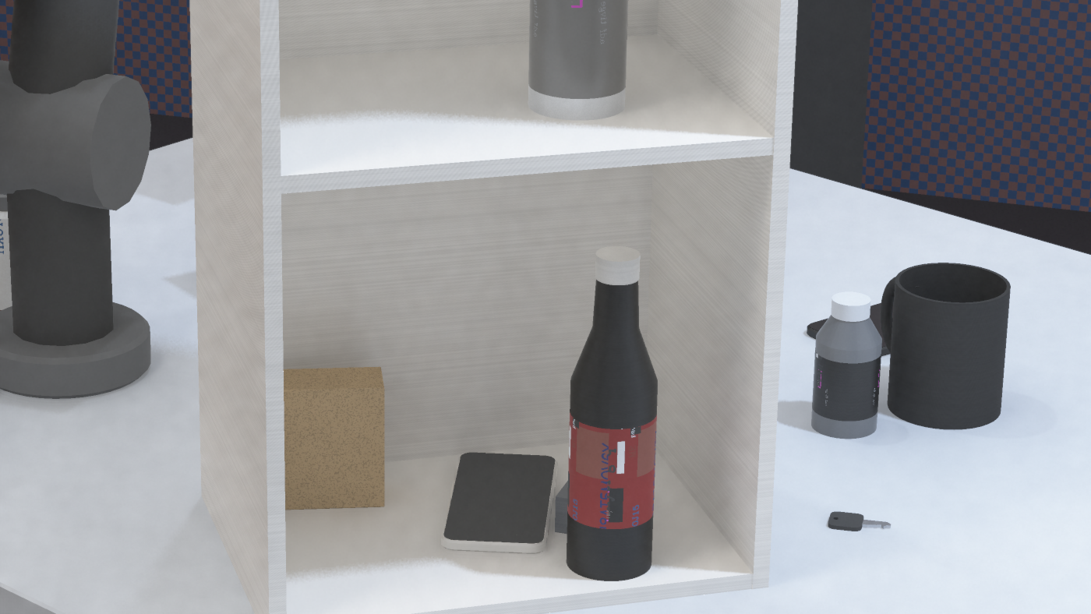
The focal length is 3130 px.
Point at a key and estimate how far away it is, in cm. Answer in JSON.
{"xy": [852, 522], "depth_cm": 228.1}
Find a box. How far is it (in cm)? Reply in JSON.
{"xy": [333, 438], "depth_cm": 224.5}
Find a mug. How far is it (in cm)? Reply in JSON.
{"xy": [946, 344], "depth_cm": 242.3}
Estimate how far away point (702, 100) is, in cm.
213.6
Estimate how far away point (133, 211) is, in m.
2.879
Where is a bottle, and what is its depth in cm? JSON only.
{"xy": [612, 432], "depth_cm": 212.4}
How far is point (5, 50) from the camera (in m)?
5.615
